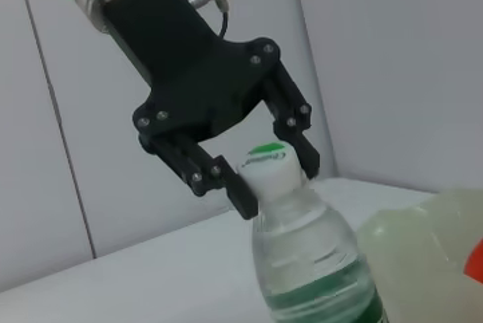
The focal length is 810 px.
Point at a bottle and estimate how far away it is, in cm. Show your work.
Location: (317, 287)
Edge pixels: (269, 307), (368, 269)
Span in pixels = sqrt((368 - 269)**2 + (307 - 269)**2) = 106 px
Actual span ~ 5.7 cm
Distance from the camera = focal length * actual span / span in pixels = 810 * 5.7 / 106 = 43.6 cm
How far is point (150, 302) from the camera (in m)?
0.77
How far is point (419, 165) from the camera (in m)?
0.94
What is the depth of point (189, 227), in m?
1.00
